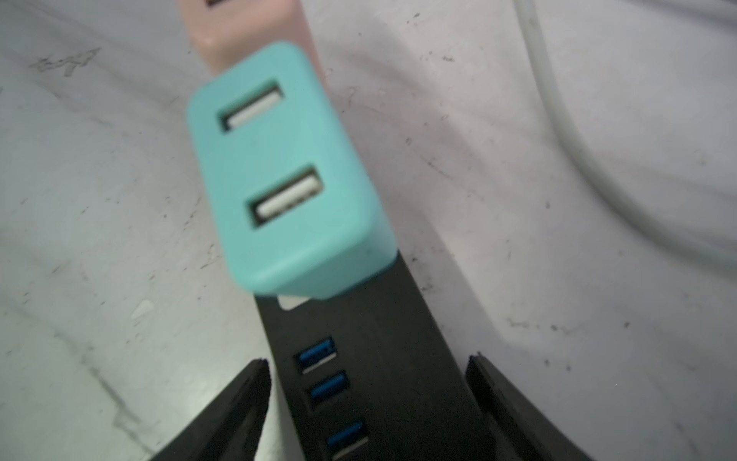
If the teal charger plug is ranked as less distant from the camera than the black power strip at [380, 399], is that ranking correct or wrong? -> Correct
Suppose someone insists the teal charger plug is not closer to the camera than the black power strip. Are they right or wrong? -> Wrong
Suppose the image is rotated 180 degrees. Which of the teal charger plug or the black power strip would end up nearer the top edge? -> The black power strip
